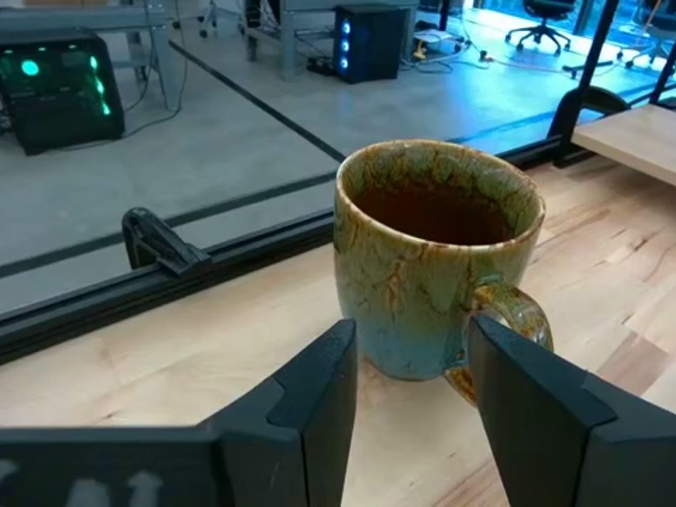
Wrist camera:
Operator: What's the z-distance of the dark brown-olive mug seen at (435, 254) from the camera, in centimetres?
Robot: The dark brown-olive mug seen at (435, 254) sits 17.8 centimetres from the camera.
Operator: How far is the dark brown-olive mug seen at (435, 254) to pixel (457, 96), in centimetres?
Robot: In the real scene, the dark brown-olive mug seen at (435, 254) and pixel (457, 96) are separated by 329.6 centimetres, point to point.
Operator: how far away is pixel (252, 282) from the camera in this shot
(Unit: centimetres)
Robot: The distance between the lens and pixel (252, 282) is 32.1 centimetres.
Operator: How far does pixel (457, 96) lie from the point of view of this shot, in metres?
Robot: Pixel (457, 96) is at a depth of 3.176 metres.
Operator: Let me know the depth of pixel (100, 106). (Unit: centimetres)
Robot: The depth of pixel (100, 106) is 226.1 centimetres.
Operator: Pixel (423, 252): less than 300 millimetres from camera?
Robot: yep
